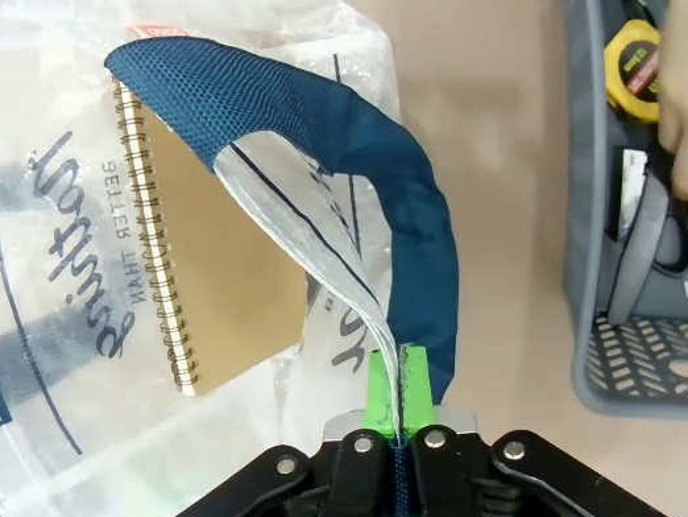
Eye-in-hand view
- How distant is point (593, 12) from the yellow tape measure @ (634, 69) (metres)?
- approx. 0.126 meters
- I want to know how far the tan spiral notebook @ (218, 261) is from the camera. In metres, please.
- approx. 0.284 meters
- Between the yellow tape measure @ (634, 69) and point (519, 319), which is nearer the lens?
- the yellow tape measure @ (634, 69)
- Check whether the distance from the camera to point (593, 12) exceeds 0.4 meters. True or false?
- false
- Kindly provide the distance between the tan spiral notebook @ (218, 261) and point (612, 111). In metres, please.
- approx. 0.294 meters
